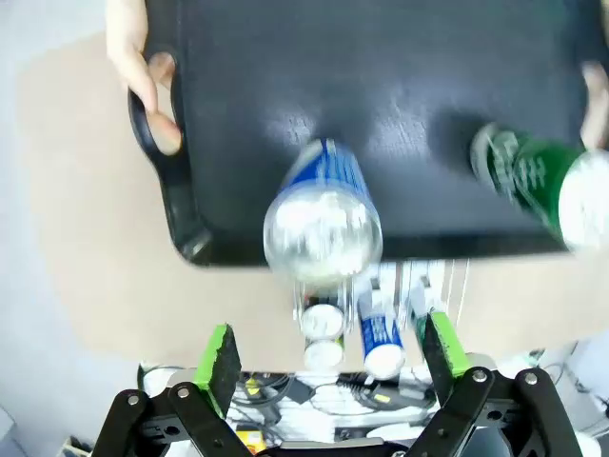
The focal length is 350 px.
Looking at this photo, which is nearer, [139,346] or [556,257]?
[556,257]

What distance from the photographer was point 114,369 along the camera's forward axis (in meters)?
1.863

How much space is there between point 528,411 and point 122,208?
554 millimetres

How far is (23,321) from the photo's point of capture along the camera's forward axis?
181.8 centimetres

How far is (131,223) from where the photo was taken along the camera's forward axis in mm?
501

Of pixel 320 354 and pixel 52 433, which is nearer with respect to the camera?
pixel 320 354

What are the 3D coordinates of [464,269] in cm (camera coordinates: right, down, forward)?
(25.2, 5.8, 49.8)

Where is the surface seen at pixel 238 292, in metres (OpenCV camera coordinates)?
(-0.104, 0.095, 0.534)

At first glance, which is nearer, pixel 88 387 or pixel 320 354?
pixel 320 354

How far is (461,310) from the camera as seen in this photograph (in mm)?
526

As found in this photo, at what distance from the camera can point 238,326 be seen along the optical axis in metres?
0.559

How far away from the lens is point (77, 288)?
21.98 inches

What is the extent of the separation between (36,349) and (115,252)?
7.670 feet

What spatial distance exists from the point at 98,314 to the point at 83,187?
0.842 ft

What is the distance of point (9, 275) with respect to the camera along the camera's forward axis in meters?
1.682

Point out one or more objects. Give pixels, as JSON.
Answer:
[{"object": "green can", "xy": [541, 181]}, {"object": "blue can", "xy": [321, 229]}]

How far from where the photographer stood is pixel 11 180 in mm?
1402

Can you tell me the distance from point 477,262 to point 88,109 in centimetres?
65.2
